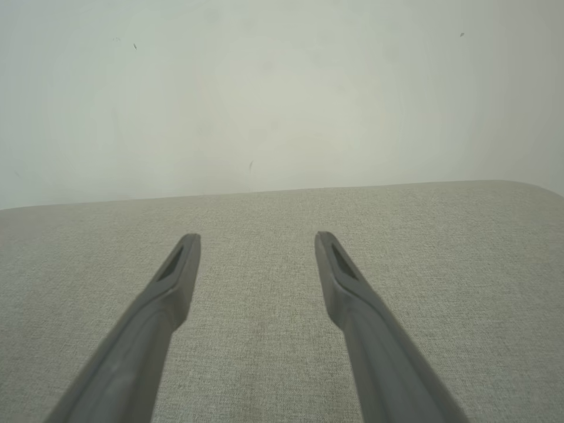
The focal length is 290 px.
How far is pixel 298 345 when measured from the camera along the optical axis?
0.204 meters

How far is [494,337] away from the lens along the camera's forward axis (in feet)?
0.650

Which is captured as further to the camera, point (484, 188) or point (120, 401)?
point (484, 188)

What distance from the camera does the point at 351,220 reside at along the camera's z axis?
353mm

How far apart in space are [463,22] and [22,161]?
3.206 feet

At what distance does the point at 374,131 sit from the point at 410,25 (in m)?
0.178

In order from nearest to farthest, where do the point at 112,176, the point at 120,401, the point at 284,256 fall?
the point at 120,401 < the point at 284,256 < the point at 112,176

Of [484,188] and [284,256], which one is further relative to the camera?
[484,188]

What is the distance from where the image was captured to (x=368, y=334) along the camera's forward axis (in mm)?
70

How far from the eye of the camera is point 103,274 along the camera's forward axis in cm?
29.0

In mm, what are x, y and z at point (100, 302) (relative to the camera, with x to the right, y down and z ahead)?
(-172, 86, 254)

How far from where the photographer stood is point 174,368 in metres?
0.194

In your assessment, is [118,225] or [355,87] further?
[355,87]

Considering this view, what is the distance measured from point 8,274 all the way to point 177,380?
0.276 metres

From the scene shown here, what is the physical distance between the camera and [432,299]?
23.0cm

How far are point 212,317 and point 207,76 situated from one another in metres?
0.490

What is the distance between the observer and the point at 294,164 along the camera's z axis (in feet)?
2.047

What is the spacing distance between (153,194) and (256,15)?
1.419ft

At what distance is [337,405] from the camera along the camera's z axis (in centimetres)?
16.7

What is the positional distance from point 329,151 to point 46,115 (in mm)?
631

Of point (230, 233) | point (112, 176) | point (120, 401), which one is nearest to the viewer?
point (120, 401)

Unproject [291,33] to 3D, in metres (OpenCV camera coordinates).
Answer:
(0.017, -0.313, 0.524)

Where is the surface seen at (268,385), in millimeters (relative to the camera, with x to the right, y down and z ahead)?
(-9, 116, 180)
